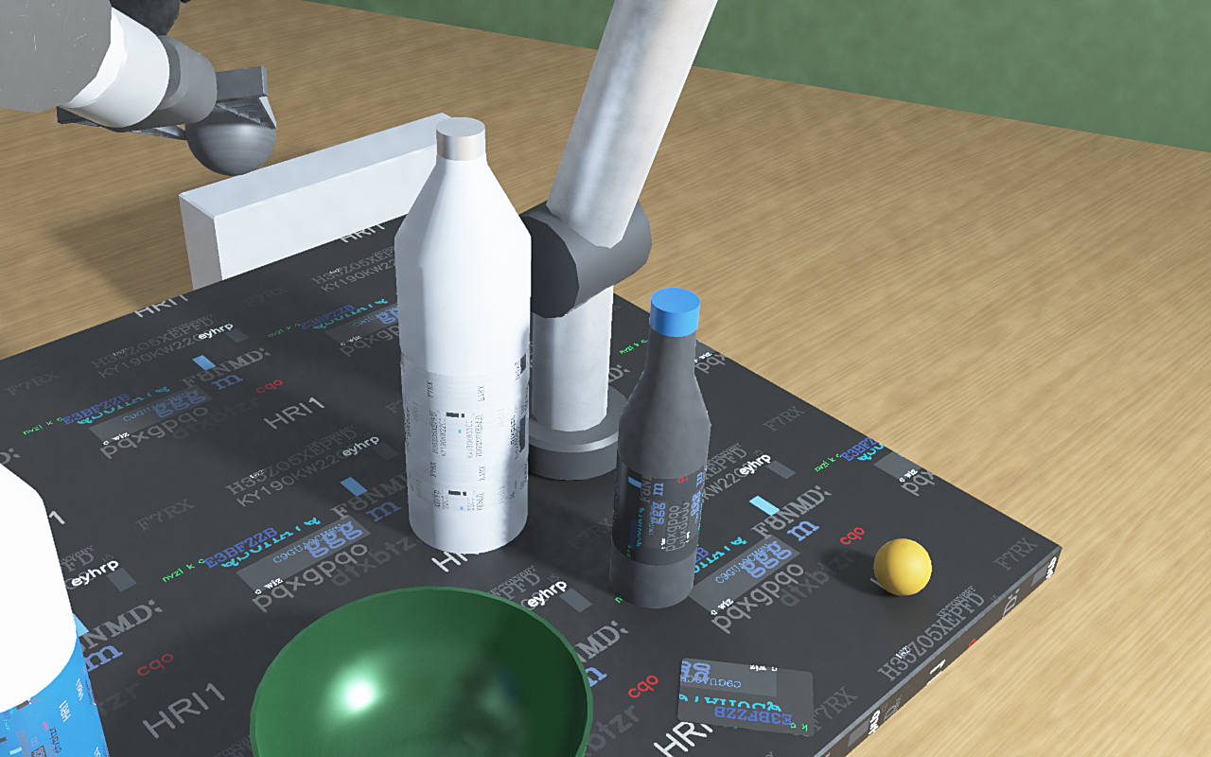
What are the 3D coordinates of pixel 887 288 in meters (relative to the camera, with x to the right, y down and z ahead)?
(0.620, -0.198, 2.848)

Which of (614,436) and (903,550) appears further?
(614,436)

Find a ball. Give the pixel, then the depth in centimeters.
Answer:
(903,567), 89.7 centimeters

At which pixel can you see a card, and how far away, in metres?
(746, 696), 0.836 metres

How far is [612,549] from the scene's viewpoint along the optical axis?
0.90m

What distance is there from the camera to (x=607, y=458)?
100.7 centimetres

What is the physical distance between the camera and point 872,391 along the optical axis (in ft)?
8.25

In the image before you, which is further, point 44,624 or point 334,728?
point 334,728

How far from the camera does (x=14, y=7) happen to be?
560 mm

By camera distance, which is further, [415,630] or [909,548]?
[909,548]

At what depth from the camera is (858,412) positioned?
245.5cm

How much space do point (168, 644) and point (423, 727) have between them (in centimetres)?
18.7

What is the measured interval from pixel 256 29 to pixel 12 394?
3170mm

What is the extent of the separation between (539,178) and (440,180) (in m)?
2.45

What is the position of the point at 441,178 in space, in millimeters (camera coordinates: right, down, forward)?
(-101, -124, 802)

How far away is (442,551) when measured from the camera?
93.8 cm

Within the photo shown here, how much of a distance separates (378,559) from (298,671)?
0.17 m

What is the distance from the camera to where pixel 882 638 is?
2.905ft

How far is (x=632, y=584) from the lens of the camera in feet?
2.93
